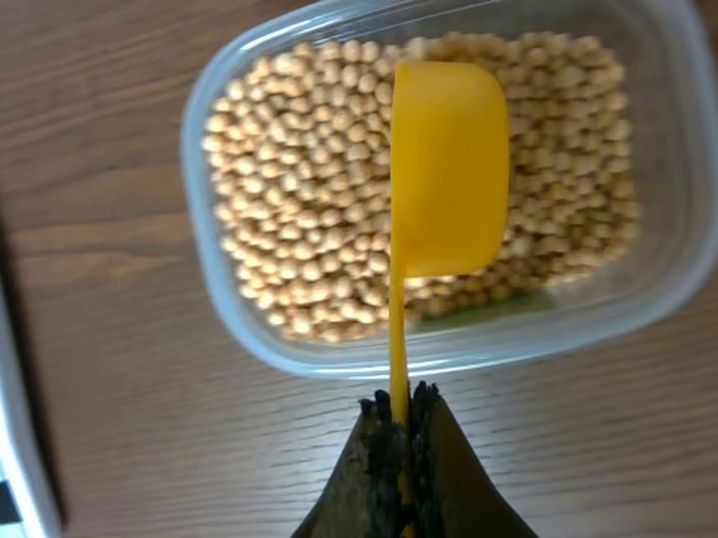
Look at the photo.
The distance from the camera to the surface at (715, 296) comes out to 19.4cm.
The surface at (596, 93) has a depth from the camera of 16.2cm.
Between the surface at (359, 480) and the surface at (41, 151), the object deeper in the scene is the surface at (41, 151).
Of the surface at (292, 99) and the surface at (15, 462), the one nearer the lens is the surface at (292, 99).
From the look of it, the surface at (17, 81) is 26.0cm from the camera.
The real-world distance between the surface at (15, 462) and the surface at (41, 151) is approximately 15.7cm.
